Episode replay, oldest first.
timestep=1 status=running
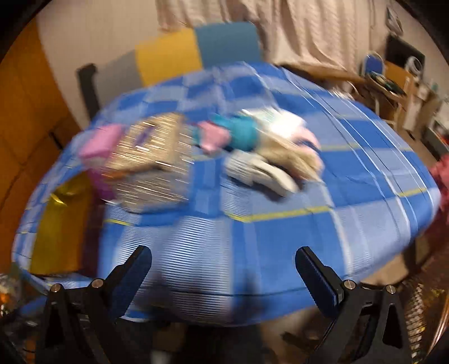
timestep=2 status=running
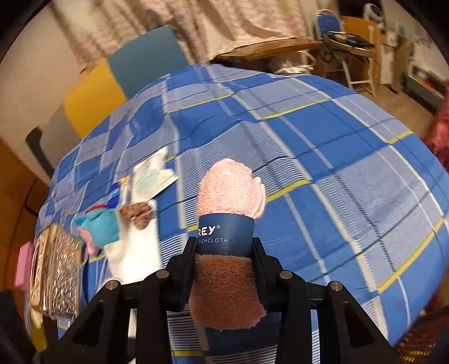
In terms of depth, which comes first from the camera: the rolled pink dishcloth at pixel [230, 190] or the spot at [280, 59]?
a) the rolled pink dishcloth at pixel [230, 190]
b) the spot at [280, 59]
a
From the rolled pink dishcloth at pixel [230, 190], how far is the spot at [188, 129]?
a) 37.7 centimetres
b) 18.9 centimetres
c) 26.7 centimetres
c
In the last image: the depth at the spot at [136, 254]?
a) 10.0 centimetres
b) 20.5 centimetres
b
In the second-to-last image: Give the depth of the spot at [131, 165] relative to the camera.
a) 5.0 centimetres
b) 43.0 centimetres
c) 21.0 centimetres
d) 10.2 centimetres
c
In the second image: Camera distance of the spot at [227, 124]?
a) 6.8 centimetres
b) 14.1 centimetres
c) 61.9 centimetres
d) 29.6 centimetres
d
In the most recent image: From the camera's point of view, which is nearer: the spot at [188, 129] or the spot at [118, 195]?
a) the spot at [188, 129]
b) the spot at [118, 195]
b
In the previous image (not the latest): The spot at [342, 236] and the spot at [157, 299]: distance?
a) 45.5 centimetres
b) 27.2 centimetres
b
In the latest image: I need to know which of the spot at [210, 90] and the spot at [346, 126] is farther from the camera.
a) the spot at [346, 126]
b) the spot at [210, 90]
b
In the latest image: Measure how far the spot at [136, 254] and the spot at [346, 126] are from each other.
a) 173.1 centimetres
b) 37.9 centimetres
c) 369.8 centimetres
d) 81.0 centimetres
b
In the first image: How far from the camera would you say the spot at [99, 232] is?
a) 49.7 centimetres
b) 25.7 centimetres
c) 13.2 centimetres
b
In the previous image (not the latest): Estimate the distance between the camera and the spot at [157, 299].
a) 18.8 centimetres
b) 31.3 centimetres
a
